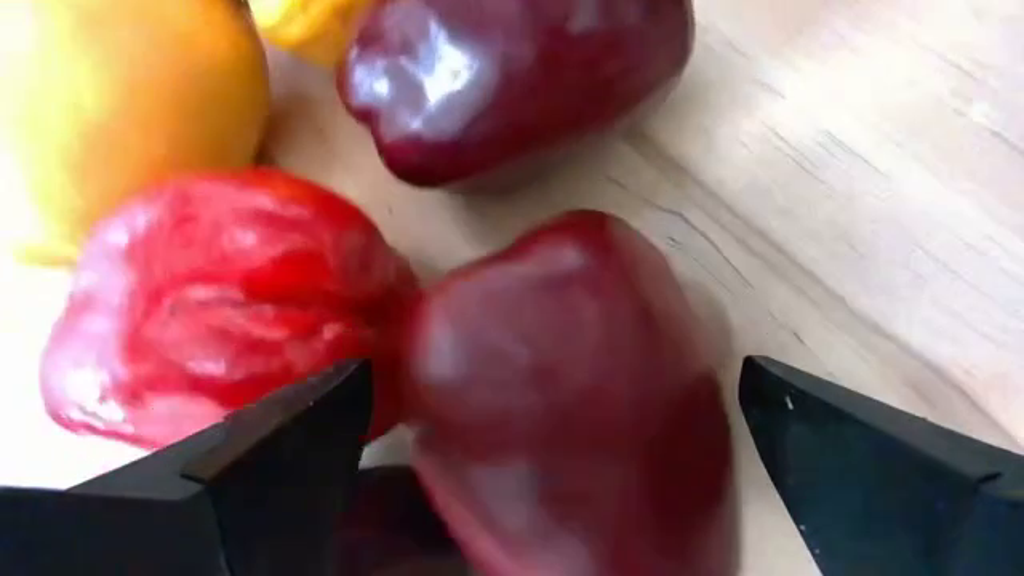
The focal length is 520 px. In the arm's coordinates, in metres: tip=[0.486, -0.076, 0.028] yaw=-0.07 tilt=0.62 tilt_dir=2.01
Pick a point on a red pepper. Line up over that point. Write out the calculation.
Red pepper: pixel (210, 304)
Where the gripper would land: (563, 382)
Error right in the image ~ -0.061 m
Error up in the image ~ 0.015 m
Image right, in the arm's axes = (cos(yaw), sin(yaw)) = (cos(-0.07), sin(-0.07)) = (0.998, -0.070)
Image up, in the arm's axes = (-sin(yaw), cos(yaw)) = (0.070, 0.998)
Move = error right * image right + error up * image up = -0.061 * (0.998, -0.070) + 0.015 * (0.070, 0.998) = (-0.060, 0.019) m
Goal = tip + move = (0.486, -0.076) + (-0.060, 0.019) = (0.426, -0.057) m
Distance to move = sqrt((-0.060)**2 + 0.019**2) = 0.063 m
Already lined up (within 0.02 m)? 0.063 >= 0.02, so no
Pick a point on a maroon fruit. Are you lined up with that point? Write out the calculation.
Maroon fruit: pixel (560, 402)
Where the gripper would land: (563, 382)
Error right in the image ~ 0.004 m
Error up in the image ~ -0.004 m
Image right, in the arm's axes = (cos(yaw), sin(yaw)) = (cos(-0.07), sin(-0.07)) = (0.998, -0.070)
Image up, in the arm's axes = (-sin(yaw), cos(yaw)) = (0.070, 0.998)
Move = error right * image right + error up * image up = 0.004 * (0.998, -0.070) + (-0.004) * (0.070, 0.998) = (0.004, -0.004) m
Goal = tip + move = (0.486, -0.076) + (0.004, -0.004) = (0.490, -0.080) m
Distance to move = sqrt(0.004**2 + (-0.004)**2) = 0.006 m
Lined up (within 0.02 m)? 0.006 < 0.02, so yes
